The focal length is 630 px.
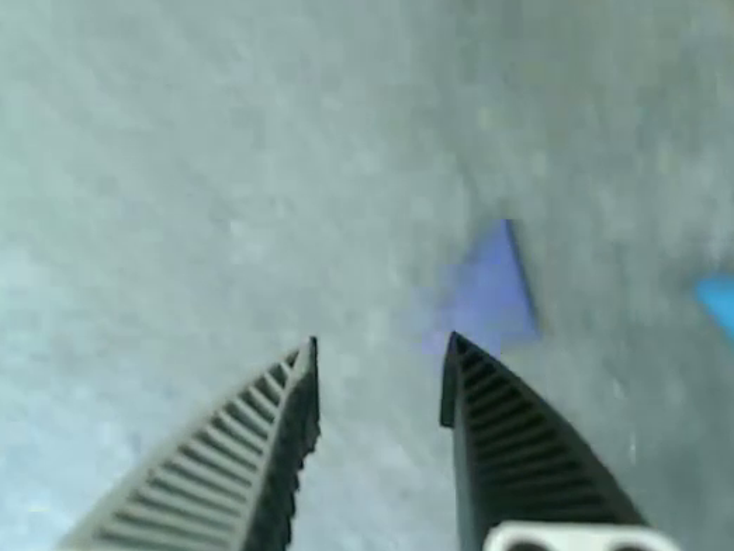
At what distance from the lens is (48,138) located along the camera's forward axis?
0.272 meters

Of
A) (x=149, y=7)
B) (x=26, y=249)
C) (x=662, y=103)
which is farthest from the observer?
(x=26, y=249)

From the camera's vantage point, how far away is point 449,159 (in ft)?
0.805

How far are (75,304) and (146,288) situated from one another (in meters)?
0.034

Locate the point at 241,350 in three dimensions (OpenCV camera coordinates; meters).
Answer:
(-0.053, 0.032, 0.269)

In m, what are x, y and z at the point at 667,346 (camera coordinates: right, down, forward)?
(0.115, 0.027, 0.241)

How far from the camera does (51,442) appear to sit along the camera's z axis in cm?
29.2

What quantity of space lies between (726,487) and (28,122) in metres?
0.319

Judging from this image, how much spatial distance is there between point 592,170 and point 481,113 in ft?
0.155

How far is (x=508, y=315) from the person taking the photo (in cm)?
24.8

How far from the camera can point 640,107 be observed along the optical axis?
232 millimetres

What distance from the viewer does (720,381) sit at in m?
0.240

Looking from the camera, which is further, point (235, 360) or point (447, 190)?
point (235, 360)

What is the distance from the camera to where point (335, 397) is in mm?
265

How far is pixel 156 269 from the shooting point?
270 mm

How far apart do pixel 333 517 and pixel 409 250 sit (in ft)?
0.394

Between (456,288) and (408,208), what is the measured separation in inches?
1.46

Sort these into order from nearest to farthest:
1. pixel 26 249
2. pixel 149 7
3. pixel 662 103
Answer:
pixel 662 103 → pixel 149 7 → pixel 26 249

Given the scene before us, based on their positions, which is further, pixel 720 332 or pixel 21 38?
pixel 21 38

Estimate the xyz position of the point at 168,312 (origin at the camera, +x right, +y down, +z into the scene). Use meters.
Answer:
(-0.084, 0.016, 0.273)

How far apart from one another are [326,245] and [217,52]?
0.292 ft

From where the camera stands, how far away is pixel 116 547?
3.07 inches
